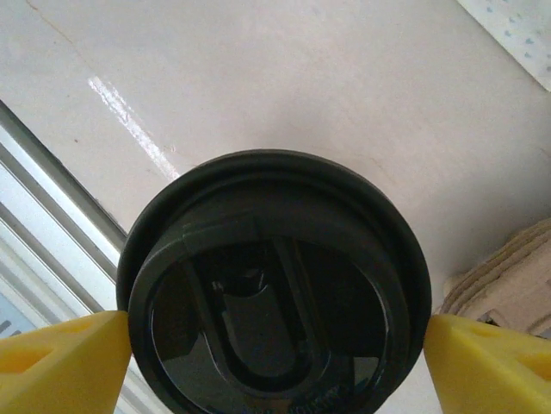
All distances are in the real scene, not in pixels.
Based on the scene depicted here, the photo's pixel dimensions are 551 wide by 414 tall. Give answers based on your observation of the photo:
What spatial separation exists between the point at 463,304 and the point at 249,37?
168 mm

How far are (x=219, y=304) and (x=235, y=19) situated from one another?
0.155 meters

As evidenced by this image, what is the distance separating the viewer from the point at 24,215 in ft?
0.707

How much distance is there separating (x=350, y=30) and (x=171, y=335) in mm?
165

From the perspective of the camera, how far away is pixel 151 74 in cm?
18.6

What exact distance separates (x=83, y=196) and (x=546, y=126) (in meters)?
0.267

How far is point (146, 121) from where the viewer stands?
19.3 cm

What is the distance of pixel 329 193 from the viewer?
0.274 ft

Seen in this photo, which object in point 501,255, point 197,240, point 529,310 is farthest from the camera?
point 529,310

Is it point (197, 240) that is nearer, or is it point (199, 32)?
point (197, 240)

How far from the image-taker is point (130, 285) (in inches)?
3.71

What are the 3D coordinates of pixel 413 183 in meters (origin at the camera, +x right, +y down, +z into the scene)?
(0.079, -0.013, 0.191)

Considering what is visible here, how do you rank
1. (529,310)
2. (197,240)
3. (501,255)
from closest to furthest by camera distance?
1. (197,240)
2. (501,255)
3. (529,310)

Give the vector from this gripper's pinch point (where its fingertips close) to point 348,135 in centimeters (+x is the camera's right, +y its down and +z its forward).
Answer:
(4.0, -7.3, 9.3)

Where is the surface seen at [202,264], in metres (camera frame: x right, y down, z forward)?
(-0.016, 0.013, 0.078)

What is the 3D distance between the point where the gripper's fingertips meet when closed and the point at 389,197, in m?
0.126

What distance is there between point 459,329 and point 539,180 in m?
0.154

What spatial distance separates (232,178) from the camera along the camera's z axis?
0.086m

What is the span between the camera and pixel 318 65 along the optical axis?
179 mm

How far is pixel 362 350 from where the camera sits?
8.2 cm

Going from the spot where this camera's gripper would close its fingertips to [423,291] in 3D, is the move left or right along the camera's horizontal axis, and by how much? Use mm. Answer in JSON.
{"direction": "right", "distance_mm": 38}

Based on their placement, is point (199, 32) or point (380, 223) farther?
point (199, 32)

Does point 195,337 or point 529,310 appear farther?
point 529,310

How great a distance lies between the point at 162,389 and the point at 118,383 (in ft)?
0.037

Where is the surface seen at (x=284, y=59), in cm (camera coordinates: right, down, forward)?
(0.6, -7.8, 18.0)

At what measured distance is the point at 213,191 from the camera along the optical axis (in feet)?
0.283

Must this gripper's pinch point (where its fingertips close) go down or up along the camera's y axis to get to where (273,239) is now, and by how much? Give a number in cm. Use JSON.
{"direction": "up", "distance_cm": 2.7}
